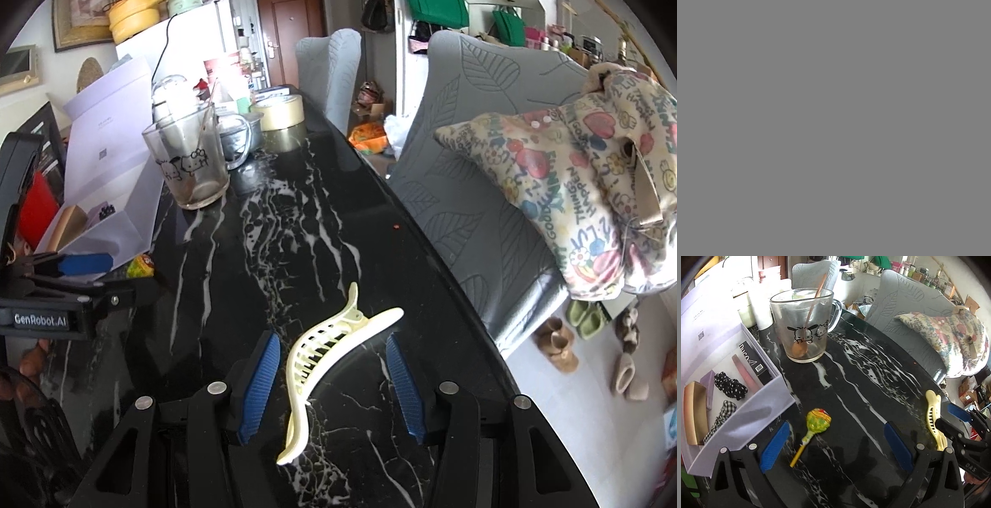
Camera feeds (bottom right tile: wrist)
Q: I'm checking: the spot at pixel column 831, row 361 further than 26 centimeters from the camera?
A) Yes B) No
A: B) No
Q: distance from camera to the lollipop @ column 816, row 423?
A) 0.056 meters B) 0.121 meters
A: B) 0.121 meters
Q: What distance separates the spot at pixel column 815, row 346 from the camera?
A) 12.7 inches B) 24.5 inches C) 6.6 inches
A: C) 6.6 inches
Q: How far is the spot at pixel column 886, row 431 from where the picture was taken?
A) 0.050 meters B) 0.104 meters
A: B) 0.104 meters
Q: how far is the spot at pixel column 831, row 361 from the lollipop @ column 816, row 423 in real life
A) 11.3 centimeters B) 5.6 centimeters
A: A) 11.3 centimeters
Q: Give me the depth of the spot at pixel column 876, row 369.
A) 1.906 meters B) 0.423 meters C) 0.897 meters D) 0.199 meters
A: D) 0.199 meters
